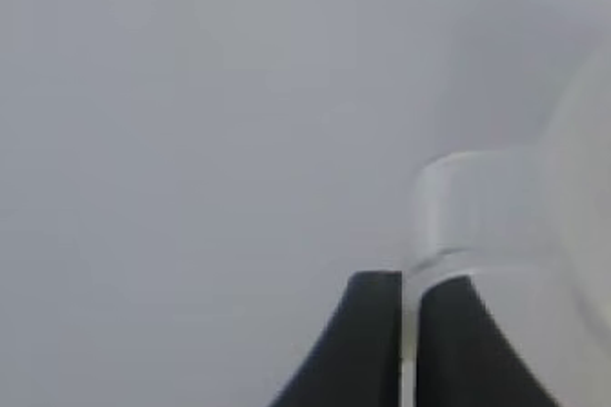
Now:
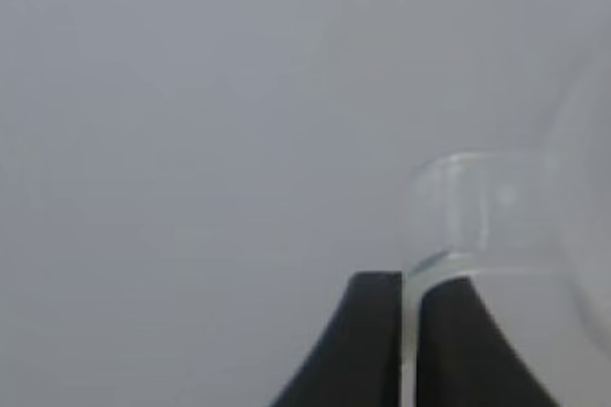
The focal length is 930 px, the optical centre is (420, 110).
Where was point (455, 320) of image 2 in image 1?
on the gripper
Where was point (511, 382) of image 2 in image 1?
on the gripper
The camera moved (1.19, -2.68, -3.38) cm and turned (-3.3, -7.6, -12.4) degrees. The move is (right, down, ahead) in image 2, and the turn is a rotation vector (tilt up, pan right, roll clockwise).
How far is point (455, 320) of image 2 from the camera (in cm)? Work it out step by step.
Match in image 1: it moves with the camera, so can't triangulate
Depth by eye ≈ 10.1 cm
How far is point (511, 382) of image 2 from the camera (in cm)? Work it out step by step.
Match in image 1: it moves with the camera, so can't triangulate
Depth by eye ≈ 8.9 cm
